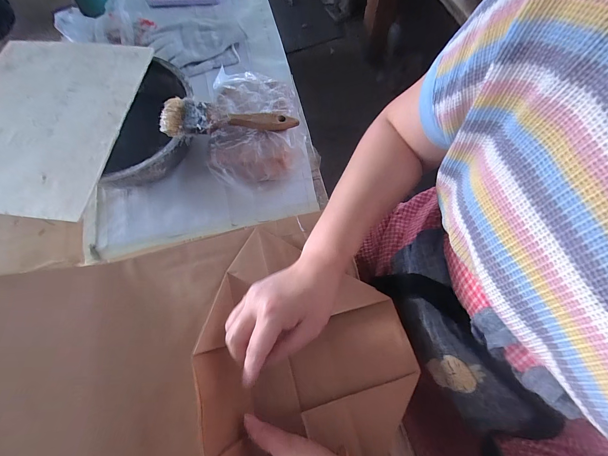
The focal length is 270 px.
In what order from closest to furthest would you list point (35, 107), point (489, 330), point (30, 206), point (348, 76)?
point (489, 330) < point (30, 206) < point (35, 107) < point (348, 76)

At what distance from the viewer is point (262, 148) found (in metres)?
0.369

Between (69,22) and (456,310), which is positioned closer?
(456,310)

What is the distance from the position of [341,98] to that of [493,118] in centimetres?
144.2

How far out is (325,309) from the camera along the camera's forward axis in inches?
10.02

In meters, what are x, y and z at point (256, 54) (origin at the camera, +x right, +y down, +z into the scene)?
(-0.093, -0.338, 0.531)

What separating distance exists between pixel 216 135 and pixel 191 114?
0.044 m

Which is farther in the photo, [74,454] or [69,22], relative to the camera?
[69,22]

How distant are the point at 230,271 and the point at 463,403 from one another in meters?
0.313

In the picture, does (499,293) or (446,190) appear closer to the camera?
(499,293)

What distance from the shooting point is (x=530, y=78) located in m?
0.185

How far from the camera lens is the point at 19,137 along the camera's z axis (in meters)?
0.345

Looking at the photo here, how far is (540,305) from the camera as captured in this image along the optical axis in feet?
0.646

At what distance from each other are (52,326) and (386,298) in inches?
15.34

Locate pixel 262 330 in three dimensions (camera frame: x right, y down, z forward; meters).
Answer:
(-0.035, 0.088, 0.231)

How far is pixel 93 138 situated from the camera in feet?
1.133

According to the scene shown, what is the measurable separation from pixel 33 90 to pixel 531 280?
24.63 inches

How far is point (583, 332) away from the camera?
17.7 cm

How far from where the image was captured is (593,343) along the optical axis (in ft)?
0.566

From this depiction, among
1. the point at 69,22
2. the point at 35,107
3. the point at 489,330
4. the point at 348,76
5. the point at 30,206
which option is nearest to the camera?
the point at 489,330

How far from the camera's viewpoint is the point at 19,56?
0.416 meters

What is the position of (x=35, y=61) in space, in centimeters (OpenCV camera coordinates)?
(-40.9, -25.3, 40.7)

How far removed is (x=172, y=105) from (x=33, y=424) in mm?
378
